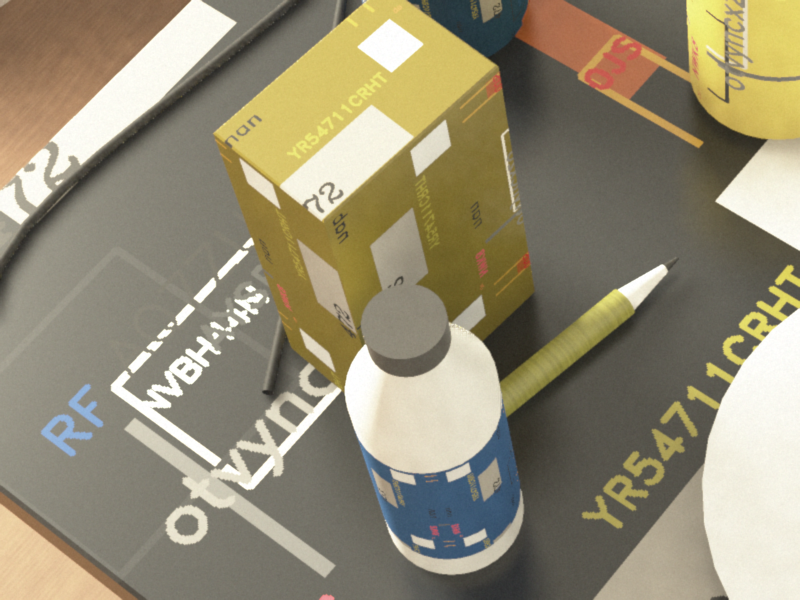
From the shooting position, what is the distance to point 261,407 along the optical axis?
91.2 centimetres

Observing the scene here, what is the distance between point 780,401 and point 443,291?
14.3 centimetres

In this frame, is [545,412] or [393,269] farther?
[545,412]

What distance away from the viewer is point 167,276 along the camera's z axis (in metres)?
0.95

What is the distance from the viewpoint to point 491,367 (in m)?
0.78

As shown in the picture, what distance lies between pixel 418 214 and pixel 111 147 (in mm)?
232

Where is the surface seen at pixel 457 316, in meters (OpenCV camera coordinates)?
(0.024, 0.007, 0.882)

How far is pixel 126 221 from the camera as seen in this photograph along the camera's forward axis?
3.185ft

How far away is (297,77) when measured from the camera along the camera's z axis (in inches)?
31.28

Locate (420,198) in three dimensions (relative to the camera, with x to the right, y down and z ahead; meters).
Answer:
(0.008, -0.038, 0.801)

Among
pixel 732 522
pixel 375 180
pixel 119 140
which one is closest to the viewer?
pixel 375 180

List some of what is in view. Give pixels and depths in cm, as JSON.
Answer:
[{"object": "bottle", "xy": [434, 433], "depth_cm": 76.5}, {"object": "box", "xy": [380, 182], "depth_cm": 77.3}]

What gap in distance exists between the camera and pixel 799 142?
94.3cm

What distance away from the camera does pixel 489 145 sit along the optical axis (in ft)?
2.68

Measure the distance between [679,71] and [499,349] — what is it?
16.2 centimetres

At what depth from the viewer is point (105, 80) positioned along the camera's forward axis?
6.715 feet

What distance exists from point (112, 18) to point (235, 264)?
3.873ft

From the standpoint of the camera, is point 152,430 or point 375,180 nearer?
point 375,180
